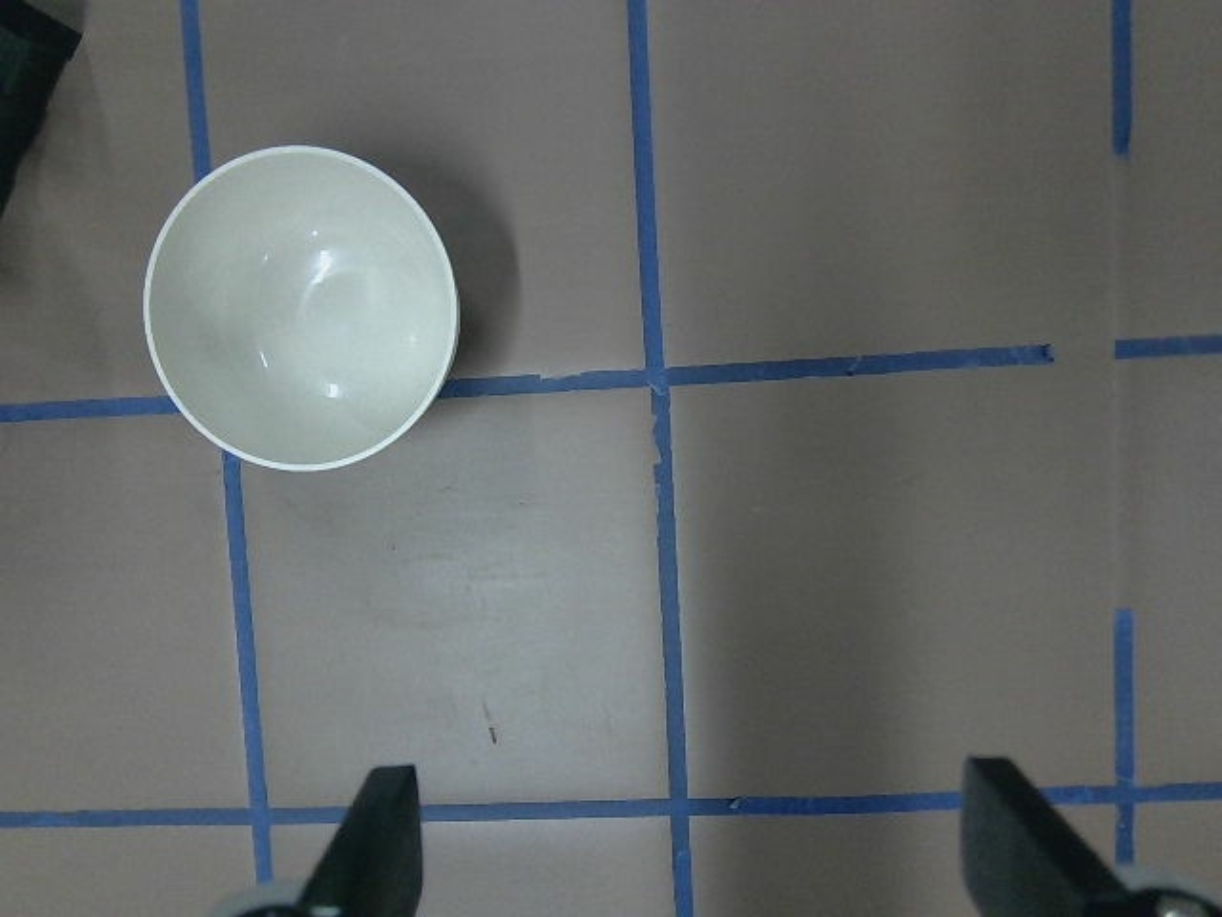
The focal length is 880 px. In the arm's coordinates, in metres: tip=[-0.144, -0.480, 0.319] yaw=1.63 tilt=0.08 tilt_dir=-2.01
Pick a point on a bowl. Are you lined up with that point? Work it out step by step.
Bowl: pixel (302, 297)
Spot straight below the gripper: (678, 526)
Error right in the image ≈ -0.202 m
Error up in the image ≈ 0.125 m
Image right, in the arm's axes = (cos(yaw), sin(yaw)) = (cos(1.63), sin(1.63)) = (-0.059, 0.998)
Image up, in the arm's axes = (-sin(yaw), cos(yaw)) = (-0.998, -0.059)
Move = error right · image right + error up · image up = -0.202 · (-0.059, 0.998) + 0.125 · (-0.998, -0.059) = (-0.113, -0.209) m
Target = tip + move = (-0.144, -0.480) + (-0.113, -0.209) = (-0.257, -0.689) m
Distance to move = √((-0.113)² + (-0.209)²) = 0.238 m
Lined up (within 0.02 m)? 0.238 ≥ 0.02, so no
